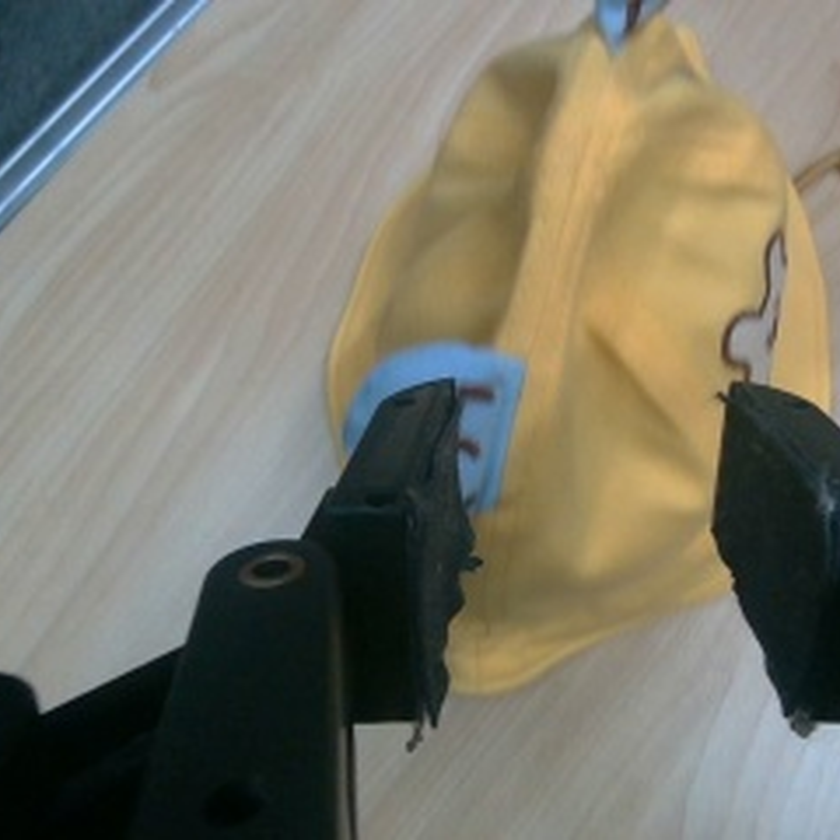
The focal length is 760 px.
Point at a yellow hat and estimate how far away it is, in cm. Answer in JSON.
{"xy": [561, 281], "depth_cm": 17.0}
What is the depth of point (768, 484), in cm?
9.0
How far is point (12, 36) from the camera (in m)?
1.13
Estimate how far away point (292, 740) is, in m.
0.05
